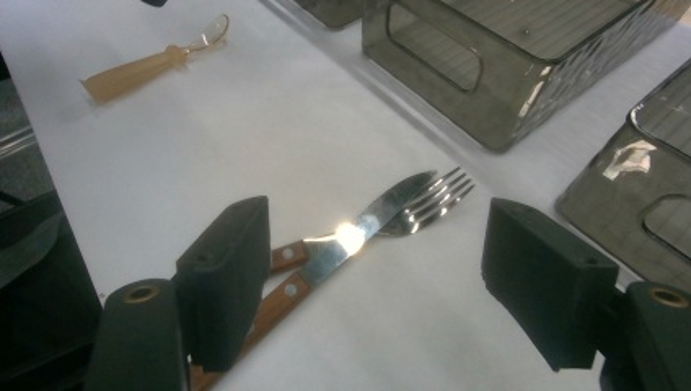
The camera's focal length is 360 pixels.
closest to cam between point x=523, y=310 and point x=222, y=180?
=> Point x=523, y=310.
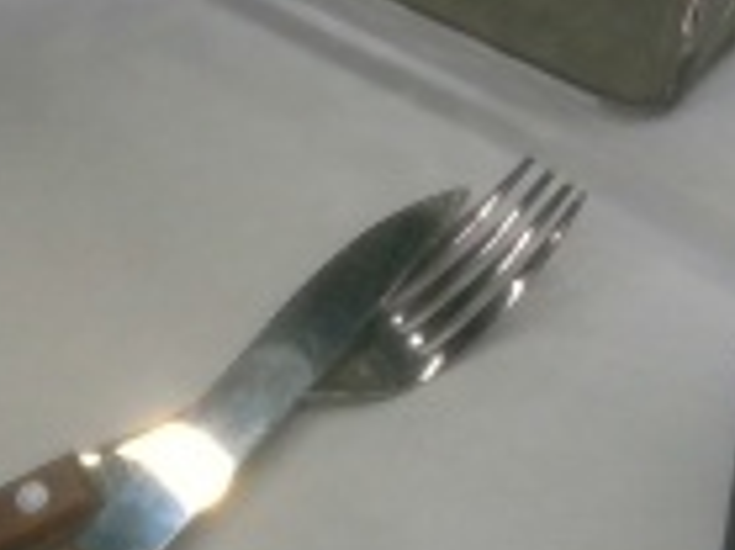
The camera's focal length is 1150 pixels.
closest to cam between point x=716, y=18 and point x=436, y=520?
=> Point x=436, y=520.
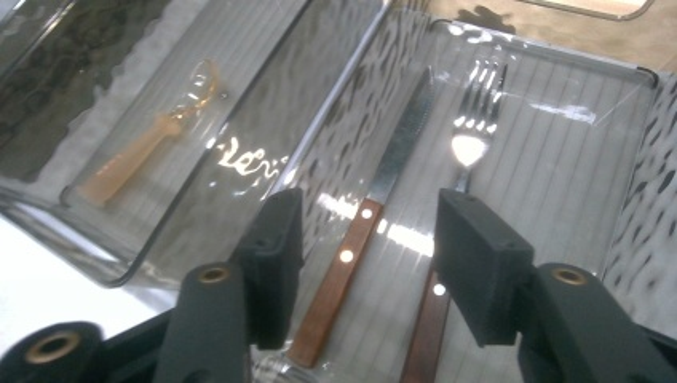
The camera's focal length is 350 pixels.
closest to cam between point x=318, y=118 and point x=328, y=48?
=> Point x=318, y=118.
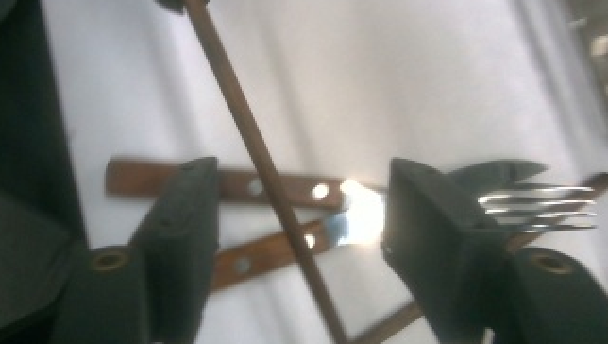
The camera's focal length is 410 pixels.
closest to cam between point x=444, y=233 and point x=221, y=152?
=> Point x=444, y=233.
